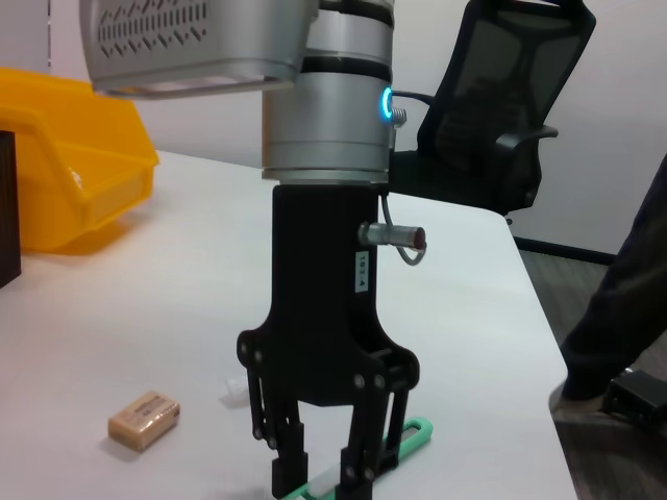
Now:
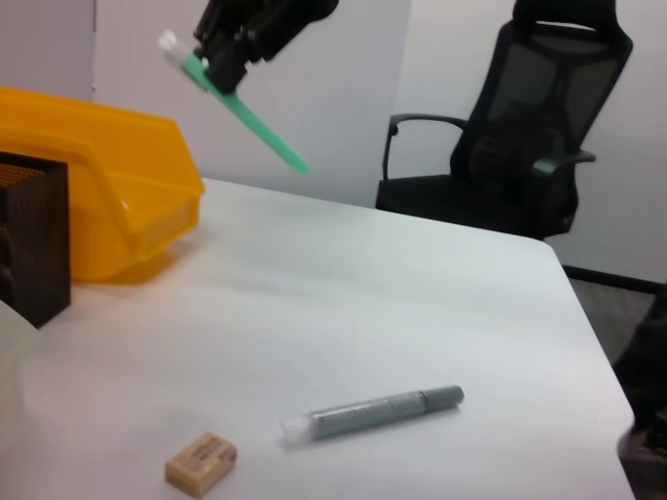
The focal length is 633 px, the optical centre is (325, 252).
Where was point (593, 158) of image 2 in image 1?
[556, 134]
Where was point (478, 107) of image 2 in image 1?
[445, 83]
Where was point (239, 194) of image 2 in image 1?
[197, 167]
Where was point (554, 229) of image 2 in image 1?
[518, 204]
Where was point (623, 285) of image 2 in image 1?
[586, 259]
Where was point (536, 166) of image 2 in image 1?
[499, 141]
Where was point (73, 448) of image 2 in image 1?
[20, 408]
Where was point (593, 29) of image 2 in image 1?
[557, 5]
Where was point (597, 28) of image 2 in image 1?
[561, 4]
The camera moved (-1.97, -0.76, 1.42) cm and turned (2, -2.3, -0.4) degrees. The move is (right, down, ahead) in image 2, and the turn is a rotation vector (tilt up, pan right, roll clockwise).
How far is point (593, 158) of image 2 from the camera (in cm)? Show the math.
Match in image 1: (556, 134)
Lens distortion: small
With the camera's turn undone = (556, 134) rotated by (-2, 2.3, 0.4) degrees = (585, 157)
Disparity in x = 585 - 593 = -8 px, too small to triangulate
Depth by eye ≈ 186.3 cm
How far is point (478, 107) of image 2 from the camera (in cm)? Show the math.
Match in image 1: (445, 83)
Lens distortion: small
With the camera's turn undone = (445, 83) rotated by (-2, 2.3, 0.4) degrees = (471, 106)
Disparity in x = 471 - 478 = -7 px, too small to triangulate
Depth by eye ≈ 231.8 cm
